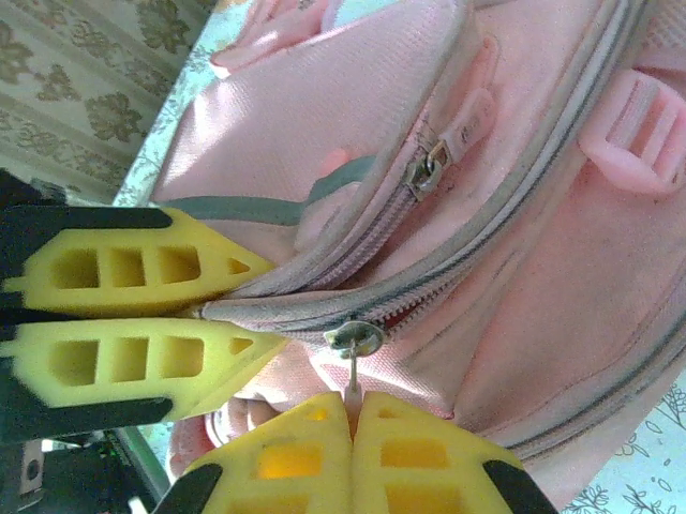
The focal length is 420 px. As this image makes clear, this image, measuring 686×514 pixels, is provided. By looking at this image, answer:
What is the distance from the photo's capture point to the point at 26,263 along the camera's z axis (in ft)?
0.32

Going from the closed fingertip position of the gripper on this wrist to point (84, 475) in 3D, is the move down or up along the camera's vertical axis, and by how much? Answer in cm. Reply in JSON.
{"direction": "down", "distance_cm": 15.2}

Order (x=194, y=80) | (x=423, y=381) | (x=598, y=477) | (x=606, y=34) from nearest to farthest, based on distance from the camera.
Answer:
1. (x=423, y=381)
2. (x=606, y=34)
3. (x=598, y=477)
4. (x=194, y=80)

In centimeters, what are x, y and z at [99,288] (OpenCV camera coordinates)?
(-6.1, 0.8, 10.2)

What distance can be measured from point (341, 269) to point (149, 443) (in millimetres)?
359

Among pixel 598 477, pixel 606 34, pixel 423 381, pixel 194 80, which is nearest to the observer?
pixel 423 381

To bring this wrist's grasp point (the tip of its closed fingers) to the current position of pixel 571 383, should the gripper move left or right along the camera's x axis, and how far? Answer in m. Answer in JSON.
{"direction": "right", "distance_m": 0.053}

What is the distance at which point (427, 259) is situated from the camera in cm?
8.8

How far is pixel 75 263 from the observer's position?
104 mm

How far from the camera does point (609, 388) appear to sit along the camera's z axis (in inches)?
3.91

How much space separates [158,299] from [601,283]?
112 millimetres

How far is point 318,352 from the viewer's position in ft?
0.36

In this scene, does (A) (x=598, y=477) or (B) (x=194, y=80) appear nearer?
(A) (x=598, y=477)

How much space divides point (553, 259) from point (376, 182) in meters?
0.05

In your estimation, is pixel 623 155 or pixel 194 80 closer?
pixel 623 155

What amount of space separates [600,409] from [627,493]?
0.433 ft

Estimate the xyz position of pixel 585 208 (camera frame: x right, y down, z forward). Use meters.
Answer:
(0.062, -0.013, 0.108)

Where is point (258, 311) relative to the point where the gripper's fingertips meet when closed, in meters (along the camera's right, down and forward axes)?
(-0.023, -0.022, 0.011)

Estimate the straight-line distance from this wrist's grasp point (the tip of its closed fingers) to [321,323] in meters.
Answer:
0.02

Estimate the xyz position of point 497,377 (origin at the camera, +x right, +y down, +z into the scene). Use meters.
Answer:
(0.035, 0.028, 0.097)

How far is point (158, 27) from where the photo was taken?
55.7cm

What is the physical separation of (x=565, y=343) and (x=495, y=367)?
0.02m

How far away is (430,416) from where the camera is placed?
79 millimetres

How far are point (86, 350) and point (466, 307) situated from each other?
9.0 centimetres

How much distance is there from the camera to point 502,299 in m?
0.10

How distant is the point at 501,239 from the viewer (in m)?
0.09

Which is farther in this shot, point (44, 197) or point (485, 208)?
point (44, 197)
